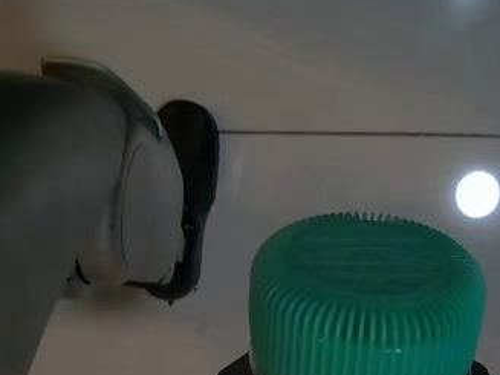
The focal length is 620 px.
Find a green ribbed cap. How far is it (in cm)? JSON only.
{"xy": [364, 302], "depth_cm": 6.6}
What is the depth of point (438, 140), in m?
0.602
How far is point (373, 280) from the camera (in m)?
0.069
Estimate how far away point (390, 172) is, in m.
0.611
